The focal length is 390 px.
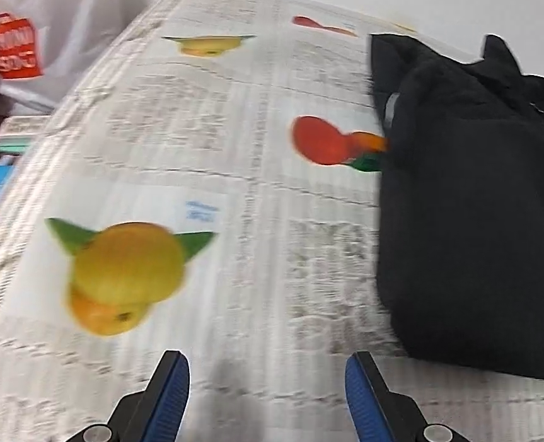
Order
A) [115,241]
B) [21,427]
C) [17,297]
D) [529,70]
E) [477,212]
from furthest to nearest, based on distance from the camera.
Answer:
[529,70] > [477,212] > [115,241] > [17,297] > [21,427]

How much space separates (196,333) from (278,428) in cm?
5.3

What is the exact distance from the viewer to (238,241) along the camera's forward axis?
0.198 meters

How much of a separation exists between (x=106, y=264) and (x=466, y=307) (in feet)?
0.576

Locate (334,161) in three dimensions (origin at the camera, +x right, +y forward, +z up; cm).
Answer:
(4.1, 25.6, 4.0)

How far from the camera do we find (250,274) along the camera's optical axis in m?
0.186

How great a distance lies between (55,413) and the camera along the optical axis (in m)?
0.121

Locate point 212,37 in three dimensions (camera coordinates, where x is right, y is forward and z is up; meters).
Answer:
(-0.058, 0.354, 0.183)

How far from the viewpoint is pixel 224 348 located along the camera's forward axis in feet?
0.518

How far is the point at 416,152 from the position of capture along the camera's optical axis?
9.79 inches

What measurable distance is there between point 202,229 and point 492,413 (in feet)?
0.574

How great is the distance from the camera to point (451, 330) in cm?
16.4

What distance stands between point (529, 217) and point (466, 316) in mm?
102

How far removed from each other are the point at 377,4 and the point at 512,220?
1.400 feet

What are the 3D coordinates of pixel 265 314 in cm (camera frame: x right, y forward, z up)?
(-0.3, 17.3, -4.2)

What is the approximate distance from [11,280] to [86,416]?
0.077m

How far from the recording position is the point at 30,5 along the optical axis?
354 millimetres

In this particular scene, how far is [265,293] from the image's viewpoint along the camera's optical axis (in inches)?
7.09

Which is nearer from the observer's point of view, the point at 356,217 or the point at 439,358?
the point at 439,358

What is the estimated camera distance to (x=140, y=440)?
0.070m

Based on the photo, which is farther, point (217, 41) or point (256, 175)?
point (217, 41)

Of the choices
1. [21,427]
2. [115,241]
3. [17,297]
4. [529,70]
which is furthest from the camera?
[529,70]

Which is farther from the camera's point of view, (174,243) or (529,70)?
(529,70)
